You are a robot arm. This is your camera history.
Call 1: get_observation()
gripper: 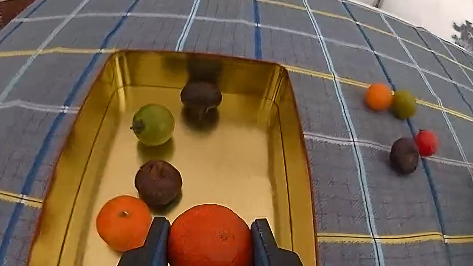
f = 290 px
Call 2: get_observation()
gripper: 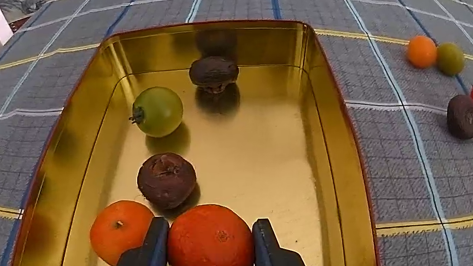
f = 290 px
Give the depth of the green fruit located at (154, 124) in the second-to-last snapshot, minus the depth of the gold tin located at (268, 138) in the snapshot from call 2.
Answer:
3.1 centimeters.
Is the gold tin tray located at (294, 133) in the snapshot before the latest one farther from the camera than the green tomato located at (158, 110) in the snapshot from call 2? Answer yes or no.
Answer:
Yes.
